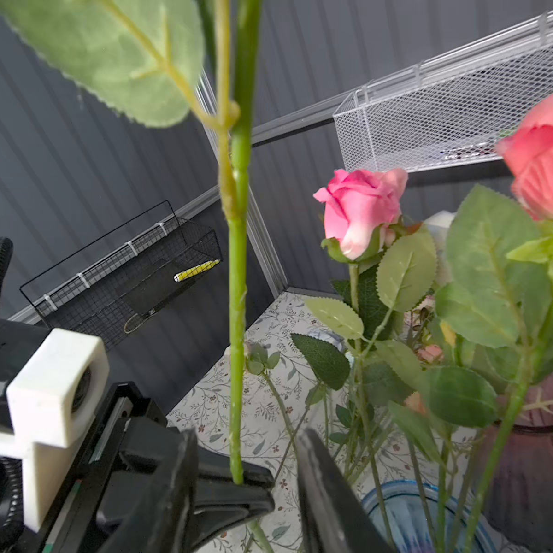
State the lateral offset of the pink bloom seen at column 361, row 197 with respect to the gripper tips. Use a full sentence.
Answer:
Compared with the fingertips, the pink bloom seen at column 361, row 197 sits off to the side by 7.4cm to the right.
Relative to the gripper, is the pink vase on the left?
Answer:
no
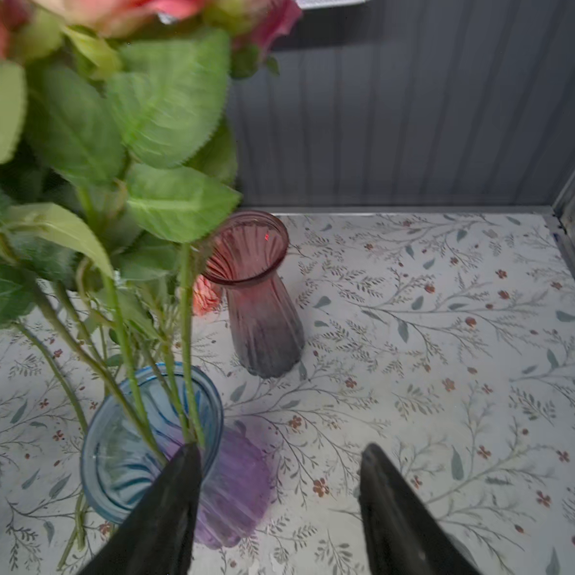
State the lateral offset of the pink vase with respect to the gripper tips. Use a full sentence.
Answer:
Compared with the fingertips, the pink vase sits off to the side by 3.0cm to the left.
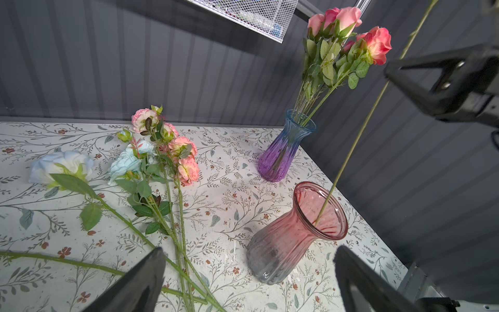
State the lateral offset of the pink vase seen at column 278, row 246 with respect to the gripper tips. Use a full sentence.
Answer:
Compared with the fingertips, the pink vase seen at column 278, row 246 sits off to the side by 5.4cm to the right.
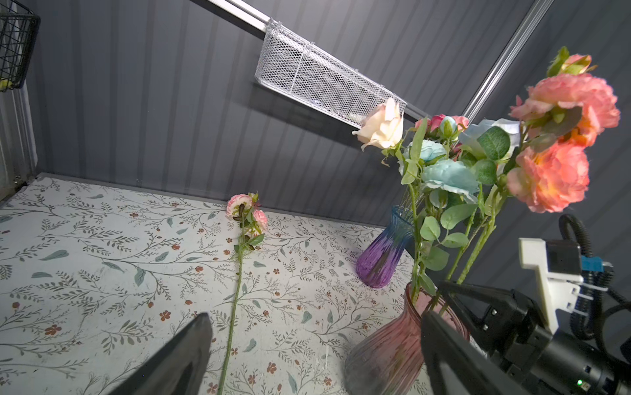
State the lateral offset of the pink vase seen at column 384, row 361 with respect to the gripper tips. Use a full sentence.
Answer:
Compared with the fingertips, the pink vase seen at column 384, row 361 sits off to the side by 11.1cm to the right.
